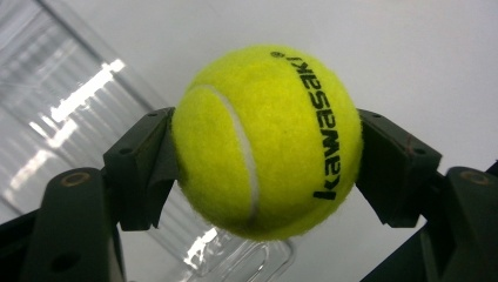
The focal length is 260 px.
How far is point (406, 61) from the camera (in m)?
0.229
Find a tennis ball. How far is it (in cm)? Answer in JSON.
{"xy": [267, 126], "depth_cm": 5.8}
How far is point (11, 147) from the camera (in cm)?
20.5
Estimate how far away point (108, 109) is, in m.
0.209
